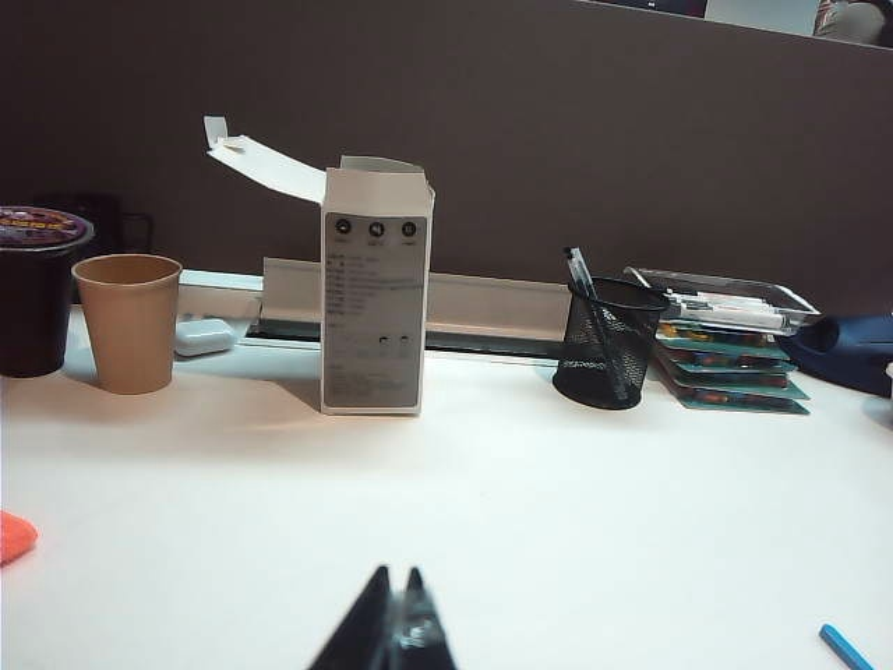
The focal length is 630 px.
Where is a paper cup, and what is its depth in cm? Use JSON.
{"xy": [127, 321], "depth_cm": 46.7}
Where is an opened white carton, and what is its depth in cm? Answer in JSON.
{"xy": [373, 289], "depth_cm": 46.4}
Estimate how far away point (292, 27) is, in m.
0.62
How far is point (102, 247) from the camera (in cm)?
66.4
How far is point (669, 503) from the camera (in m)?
0.44
